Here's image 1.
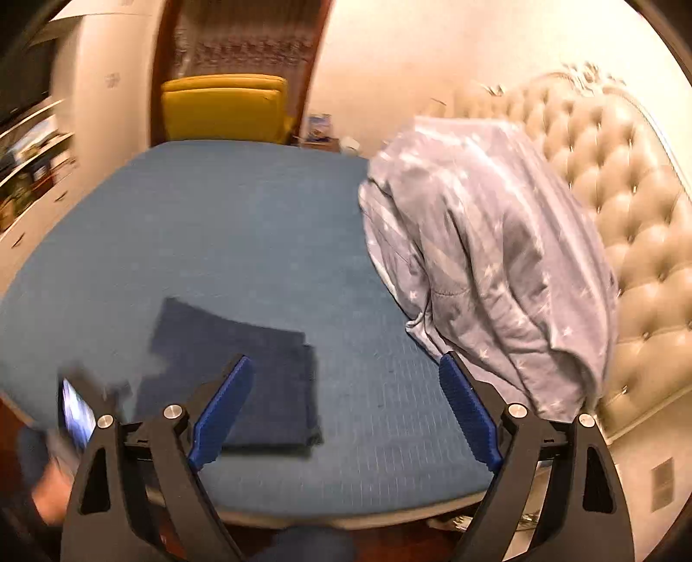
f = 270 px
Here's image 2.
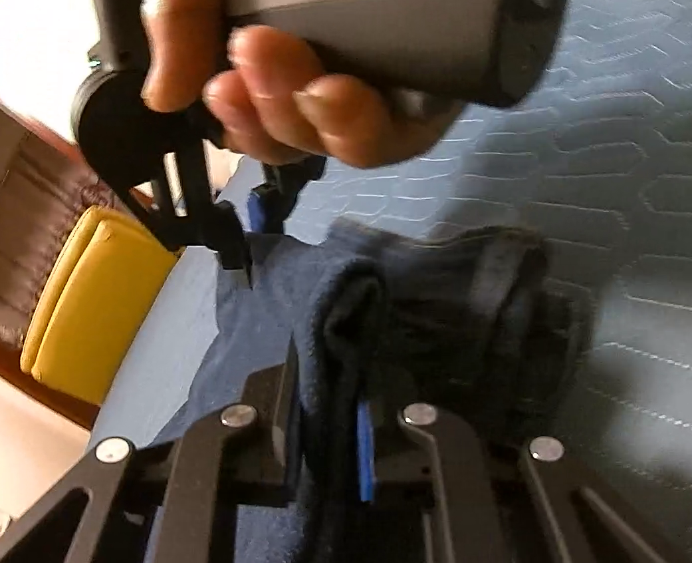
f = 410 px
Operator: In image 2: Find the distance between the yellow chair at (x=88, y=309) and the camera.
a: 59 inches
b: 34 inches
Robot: a
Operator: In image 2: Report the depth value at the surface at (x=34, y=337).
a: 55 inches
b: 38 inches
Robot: a
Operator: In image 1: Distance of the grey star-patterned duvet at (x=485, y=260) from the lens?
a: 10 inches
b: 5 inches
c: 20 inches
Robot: c
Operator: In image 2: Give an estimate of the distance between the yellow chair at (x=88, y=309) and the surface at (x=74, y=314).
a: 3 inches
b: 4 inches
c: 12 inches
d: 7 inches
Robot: a
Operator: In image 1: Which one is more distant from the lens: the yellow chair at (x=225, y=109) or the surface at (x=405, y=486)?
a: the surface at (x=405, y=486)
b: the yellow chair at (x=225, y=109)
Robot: b
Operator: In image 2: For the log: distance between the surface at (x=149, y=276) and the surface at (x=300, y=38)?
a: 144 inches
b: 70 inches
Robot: b
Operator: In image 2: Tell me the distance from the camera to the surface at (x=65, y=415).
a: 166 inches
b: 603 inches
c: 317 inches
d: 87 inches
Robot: d
